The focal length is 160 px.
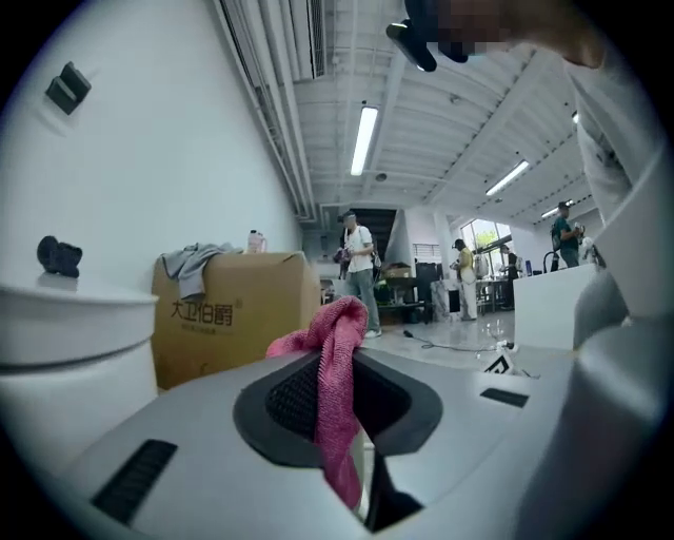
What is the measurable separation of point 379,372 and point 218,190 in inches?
59.52

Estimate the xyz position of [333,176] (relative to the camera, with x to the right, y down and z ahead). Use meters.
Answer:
(0.006, -1.925, 2.926)

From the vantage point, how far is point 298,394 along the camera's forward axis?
2.80 inches

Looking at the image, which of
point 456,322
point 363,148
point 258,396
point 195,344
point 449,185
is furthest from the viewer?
point 449,185

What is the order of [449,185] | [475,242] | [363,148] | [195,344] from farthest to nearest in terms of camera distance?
[475,242], [449,185], [363,148], [195,344]

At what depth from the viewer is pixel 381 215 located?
4032 mm

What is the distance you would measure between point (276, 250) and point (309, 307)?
2061mm

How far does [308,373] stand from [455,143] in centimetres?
348.3

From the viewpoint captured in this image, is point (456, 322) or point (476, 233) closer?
point (456, 322)

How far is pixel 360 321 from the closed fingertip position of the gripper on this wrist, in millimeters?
22

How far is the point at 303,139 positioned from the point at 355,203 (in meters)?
1.781

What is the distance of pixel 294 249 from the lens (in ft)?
11.786

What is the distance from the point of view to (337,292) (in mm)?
2913

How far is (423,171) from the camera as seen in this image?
8.563ft

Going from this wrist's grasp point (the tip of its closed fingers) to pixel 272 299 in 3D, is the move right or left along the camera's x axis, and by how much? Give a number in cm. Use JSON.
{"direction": "left", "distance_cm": 22.0}

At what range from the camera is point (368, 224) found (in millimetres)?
4281

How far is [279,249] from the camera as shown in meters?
2.597

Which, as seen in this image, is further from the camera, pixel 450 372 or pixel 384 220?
pixel 384 220

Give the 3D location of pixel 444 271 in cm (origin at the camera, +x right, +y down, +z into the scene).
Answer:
(260.3, -1.1, 325.9)

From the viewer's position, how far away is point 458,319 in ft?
8.124

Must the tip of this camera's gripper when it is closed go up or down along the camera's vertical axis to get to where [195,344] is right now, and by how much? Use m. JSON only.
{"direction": "down", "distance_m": 0.233}

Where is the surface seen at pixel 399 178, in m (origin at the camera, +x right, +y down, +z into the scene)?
(1.399, -1.962, 2.922)

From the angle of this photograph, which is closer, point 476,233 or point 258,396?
point 258,396

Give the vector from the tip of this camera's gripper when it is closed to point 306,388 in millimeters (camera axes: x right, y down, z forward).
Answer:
(-23, 13, -31)

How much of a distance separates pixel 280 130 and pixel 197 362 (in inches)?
98.44

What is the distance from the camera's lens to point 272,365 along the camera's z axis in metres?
0.076

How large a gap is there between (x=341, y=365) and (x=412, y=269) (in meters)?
3.771
